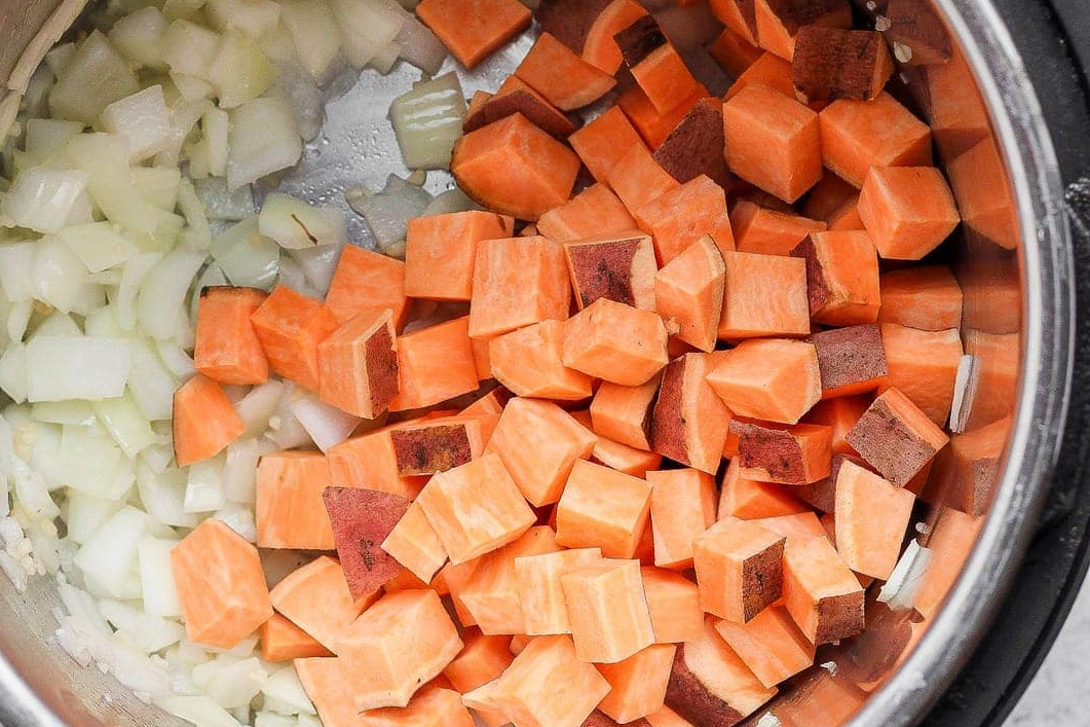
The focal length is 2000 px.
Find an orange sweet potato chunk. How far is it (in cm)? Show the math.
Position in the image: (220, 585)
Edge pixels: (205, 521), (233, 644)
Size in pixels = √((233 − 205)² + (644 − 521)²) = 126 px
Actual size ≈ 2.6 cm
Distance = focal length × actual size / size in pixels = 2000 × 2.6 / 126 = 41.3 cm
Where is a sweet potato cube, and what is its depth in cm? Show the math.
Position in the image: (541, 692)
Edge pixels: (479, 713), (602, 676)
Size in pixels = √((602 − 479)² + (713 − 676)²) = 128 px
Actual size ≈ 2.6 cm
Distance = focal length × actual size / size in pixels = 2000 × 2.6 / 128 = 40.6 cm
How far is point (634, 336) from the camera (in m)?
0.400
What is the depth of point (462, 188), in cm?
43.7
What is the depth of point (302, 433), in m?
0.433
